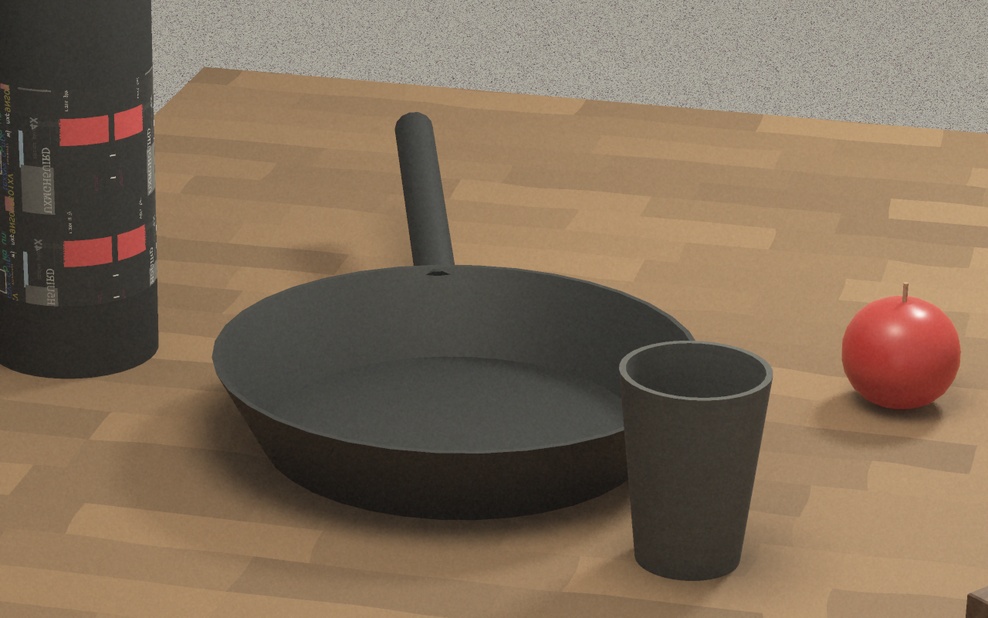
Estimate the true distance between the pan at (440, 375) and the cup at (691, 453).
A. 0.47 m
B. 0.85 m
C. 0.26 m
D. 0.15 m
C
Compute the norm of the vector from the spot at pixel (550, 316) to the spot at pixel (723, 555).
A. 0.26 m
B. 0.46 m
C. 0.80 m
A
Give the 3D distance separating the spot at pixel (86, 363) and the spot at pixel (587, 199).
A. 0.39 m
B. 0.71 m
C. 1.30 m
A
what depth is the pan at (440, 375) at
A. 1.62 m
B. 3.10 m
A
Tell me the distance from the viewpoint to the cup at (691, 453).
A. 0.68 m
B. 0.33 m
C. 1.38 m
C
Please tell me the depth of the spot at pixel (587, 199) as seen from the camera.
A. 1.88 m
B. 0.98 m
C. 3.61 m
A
